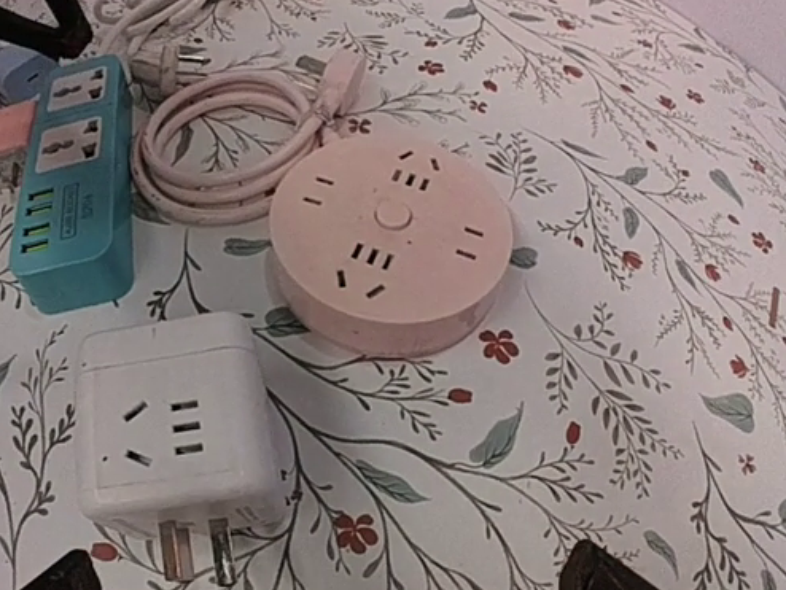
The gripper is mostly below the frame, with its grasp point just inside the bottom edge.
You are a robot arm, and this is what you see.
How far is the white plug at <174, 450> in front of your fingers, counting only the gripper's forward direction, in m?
It's 0.046 meters.
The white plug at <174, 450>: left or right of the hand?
For the white plug at <174, 450>, it's left.
